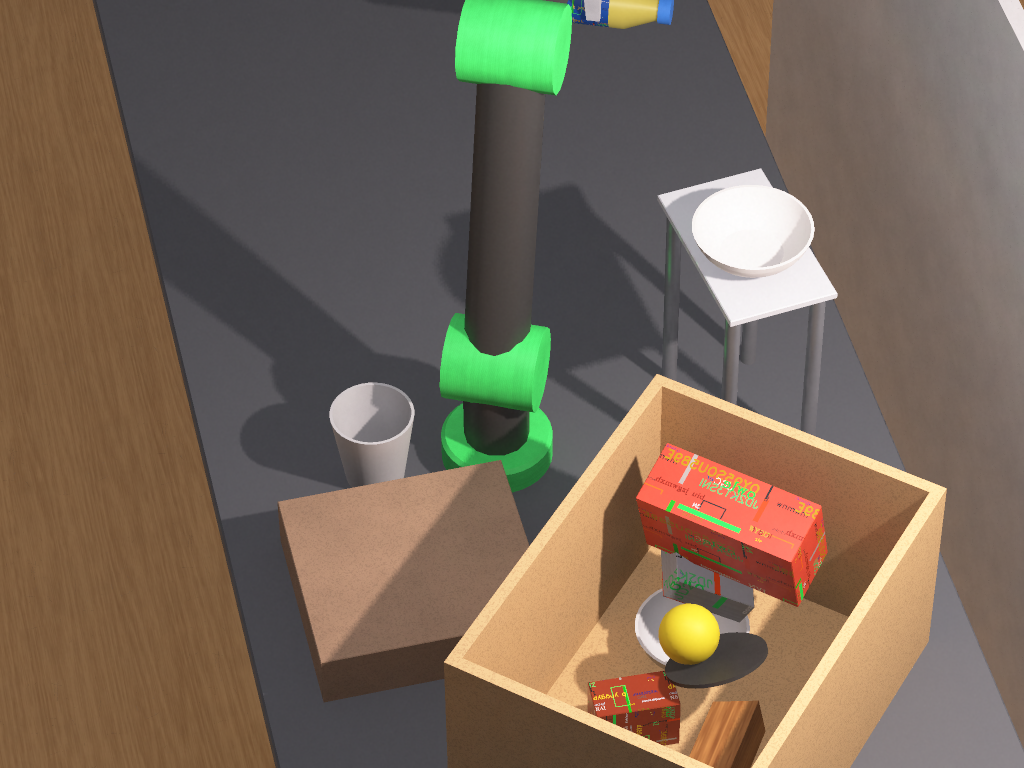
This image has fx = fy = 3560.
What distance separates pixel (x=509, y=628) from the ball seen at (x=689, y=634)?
18cm
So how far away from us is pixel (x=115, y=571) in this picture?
450cm
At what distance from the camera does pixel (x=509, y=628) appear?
321cm
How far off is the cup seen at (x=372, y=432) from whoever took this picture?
358cm
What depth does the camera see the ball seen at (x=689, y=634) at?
327cm
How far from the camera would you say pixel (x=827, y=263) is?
446cm
